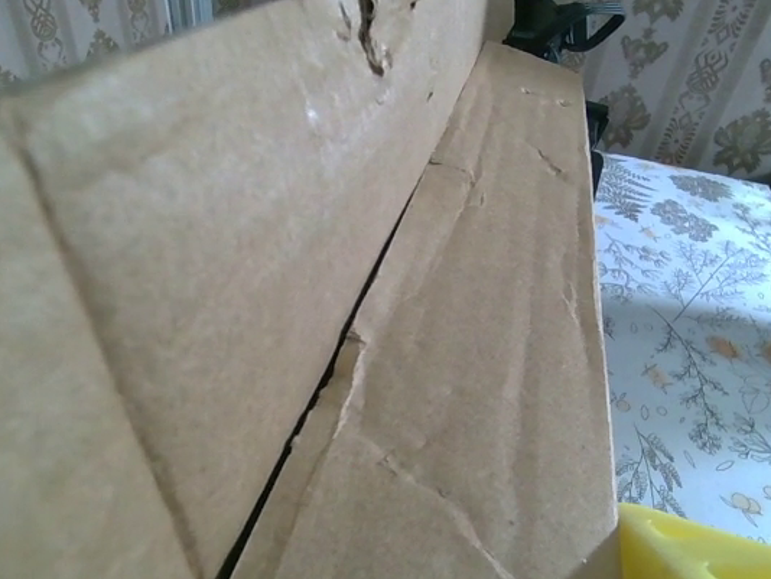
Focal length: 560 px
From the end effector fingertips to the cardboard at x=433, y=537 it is 21 mm.
